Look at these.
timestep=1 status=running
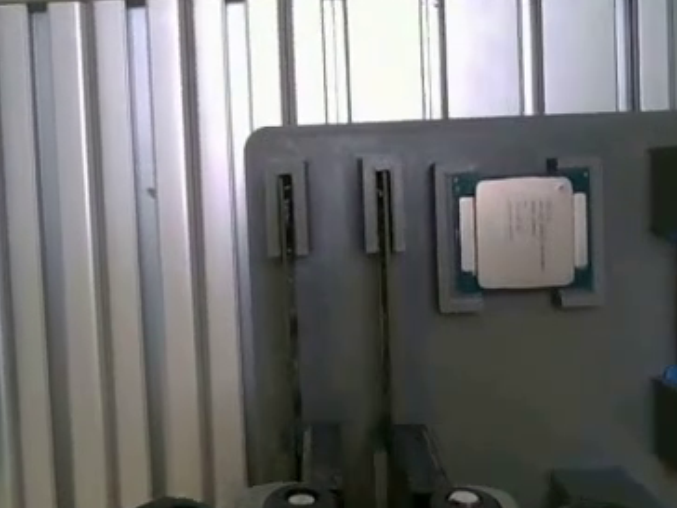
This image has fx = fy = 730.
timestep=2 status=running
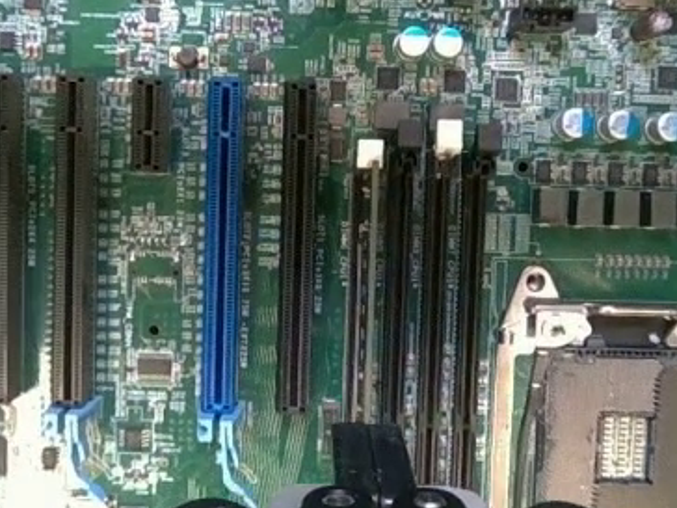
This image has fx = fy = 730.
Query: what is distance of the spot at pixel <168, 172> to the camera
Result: 20.0cm
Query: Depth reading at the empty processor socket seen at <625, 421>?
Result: 21.3cm
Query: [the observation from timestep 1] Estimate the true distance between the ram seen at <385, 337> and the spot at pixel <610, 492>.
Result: 10.2cm
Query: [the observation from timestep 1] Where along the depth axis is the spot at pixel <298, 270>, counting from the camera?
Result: 29.3cm
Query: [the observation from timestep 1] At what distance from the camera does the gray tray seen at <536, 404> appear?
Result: 30.1cm
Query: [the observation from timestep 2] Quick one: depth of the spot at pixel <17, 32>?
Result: 19.7cm
